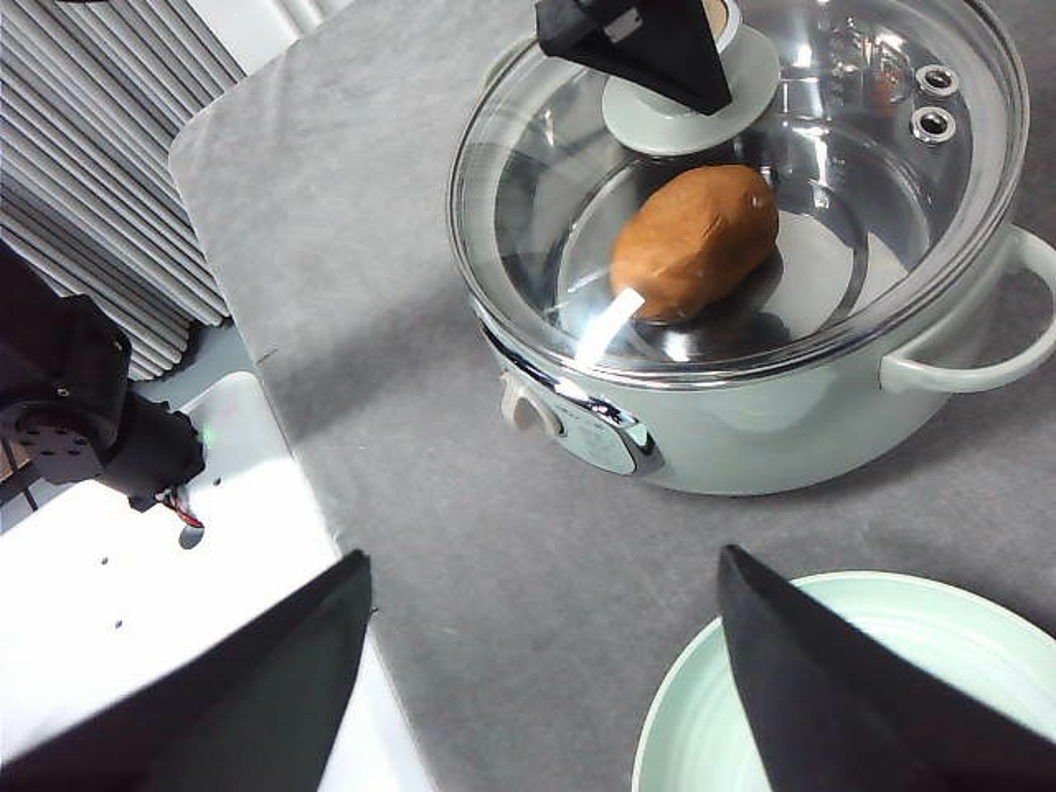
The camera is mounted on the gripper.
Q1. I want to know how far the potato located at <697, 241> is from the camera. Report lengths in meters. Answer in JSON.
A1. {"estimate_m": 0.344}

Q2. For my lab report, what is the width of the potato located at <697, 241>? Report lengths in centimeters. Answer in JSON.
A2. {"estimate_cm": 8.1}

